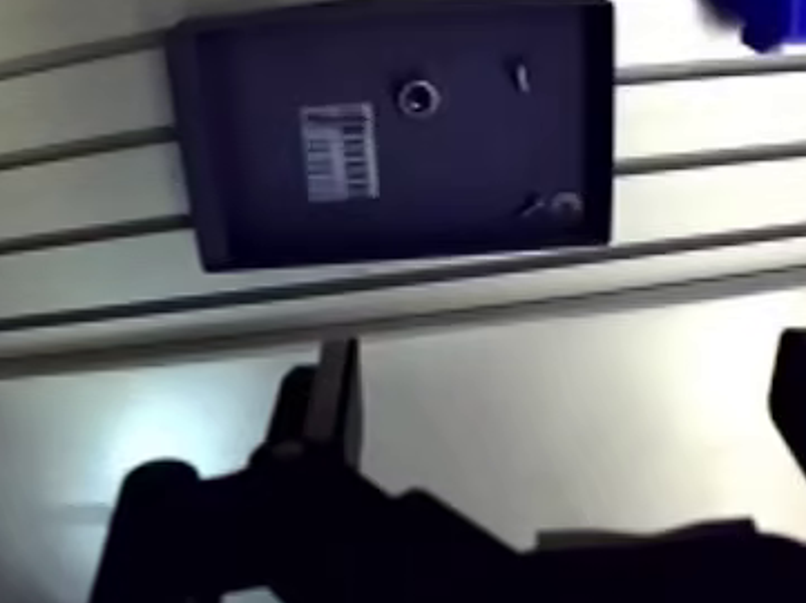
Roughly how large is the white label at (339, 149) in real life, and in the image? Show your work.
True size: about 4.9 cm
Endpoints: (336, 107), (343, 200)
Size in the image = sqrt((343 - 336)^2 + (200 - 107)^2) = 93 px
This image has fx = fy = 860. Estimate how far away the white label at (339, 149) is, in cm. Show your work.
Distance = focal length * true size / size in the image = 860 * 4.9 / 93 = 45.3 cm
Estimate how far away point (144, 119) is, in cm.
42.4
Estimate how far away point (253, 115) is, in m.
0.419
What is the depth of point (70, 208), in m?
0.446
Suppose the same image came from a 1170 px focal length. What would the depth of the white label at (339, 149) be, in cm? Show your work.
Distance = focal length * true size / size in the image = 1170 * 4.9 / 93 = 61.6 cm
